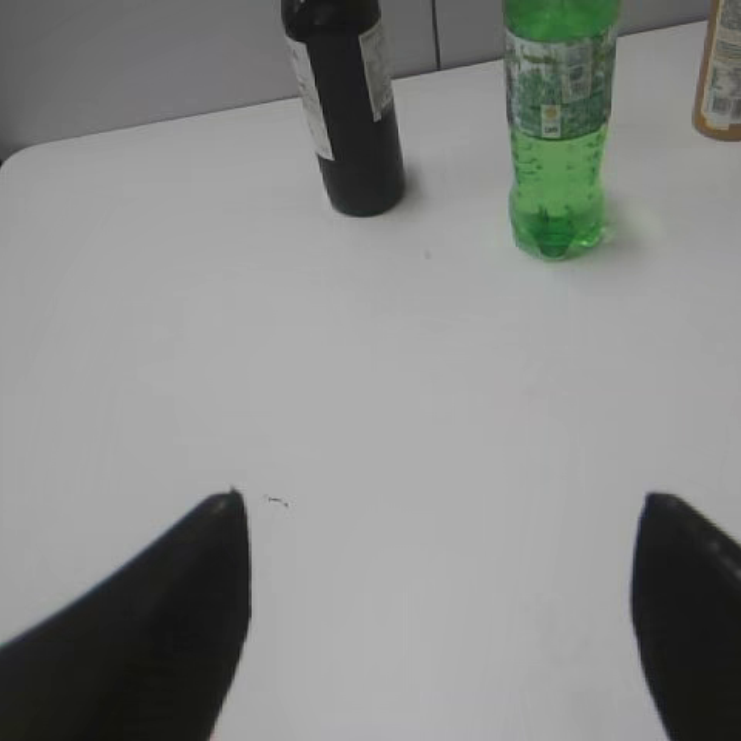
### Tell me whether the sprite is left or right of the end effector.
right

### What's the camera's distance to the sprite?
~42.3 cm

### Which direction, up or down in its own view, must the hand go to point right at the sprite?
up

